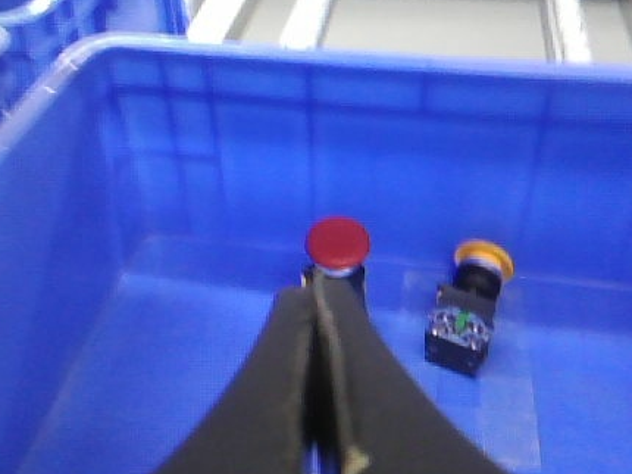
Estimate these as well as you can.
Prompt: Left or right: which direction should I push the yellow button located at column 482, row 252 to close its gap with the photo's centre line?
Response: Left.

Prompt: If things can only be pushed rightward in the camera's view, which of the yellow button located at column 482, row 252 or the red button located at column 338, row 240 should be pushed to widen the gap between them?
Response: The yellow button.

